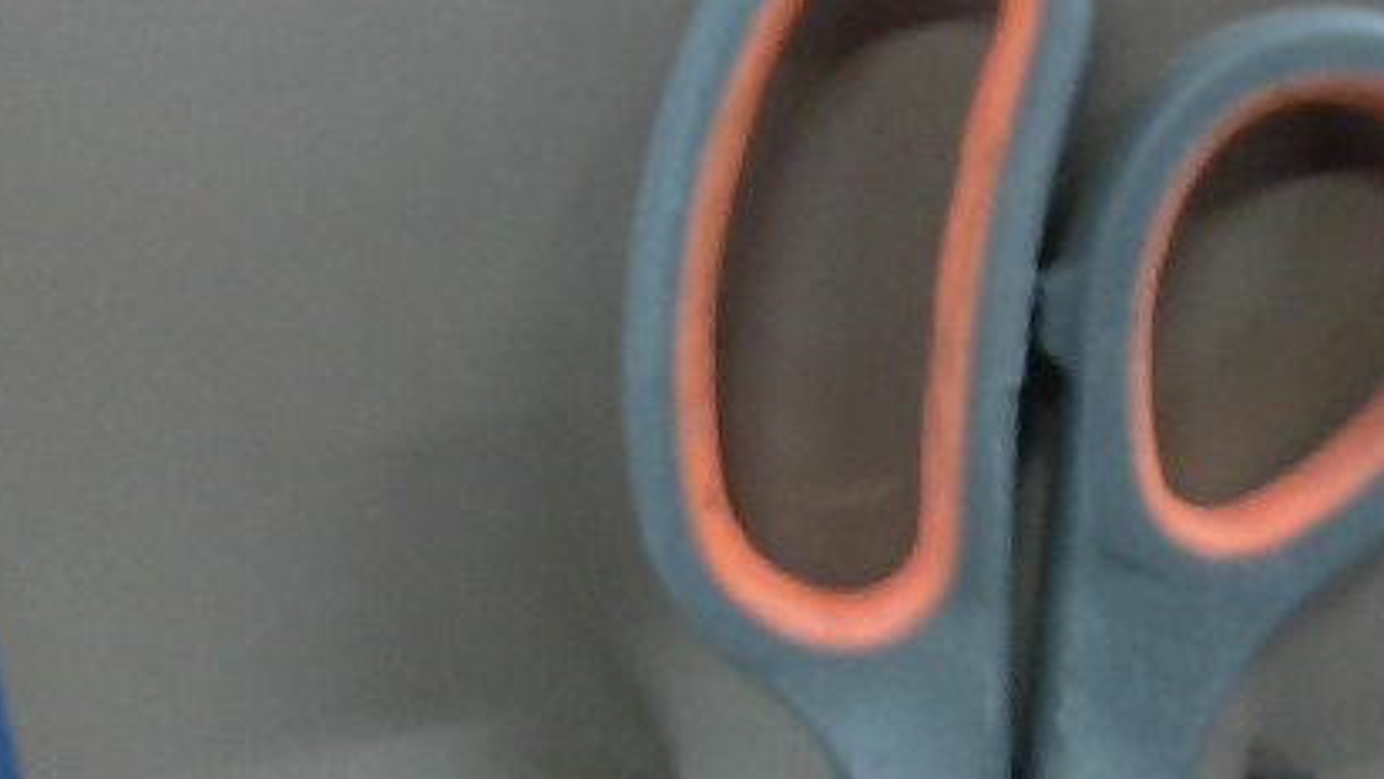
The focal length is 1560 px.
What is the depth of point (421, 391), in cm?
14.1
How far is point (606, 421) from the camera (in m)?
0.143
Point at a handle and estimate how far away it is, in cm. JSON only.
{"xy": [891, 666], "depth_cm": 13.4}
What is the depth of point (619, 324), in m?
0.142
